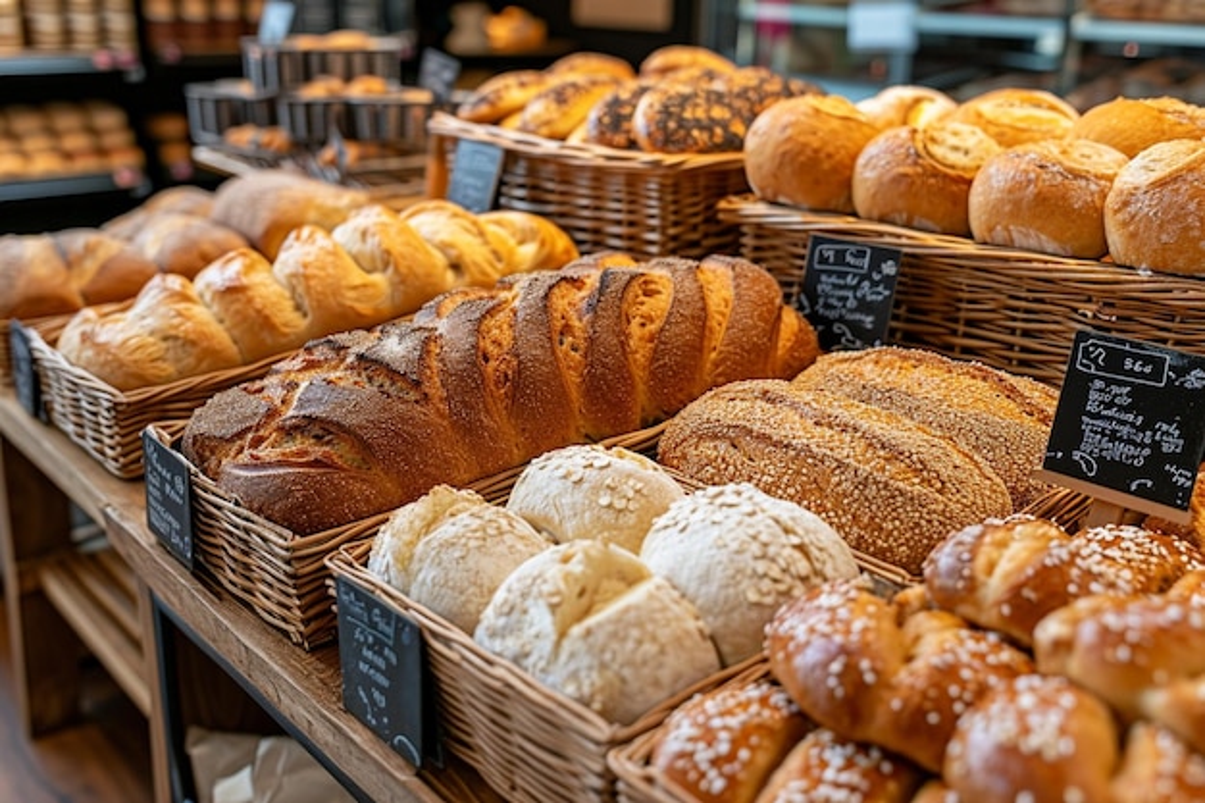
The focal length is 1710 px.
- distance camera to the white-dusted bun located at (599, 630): 76.3 centimetres
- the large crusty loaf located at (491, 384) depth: 99.5 centimetres
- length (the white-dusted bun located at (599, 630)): 10.5 centimetres
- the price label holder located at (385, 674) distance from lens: 83.3 centimetres
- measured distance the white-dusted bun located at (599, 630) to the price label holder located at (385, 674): 12.9 centimetres
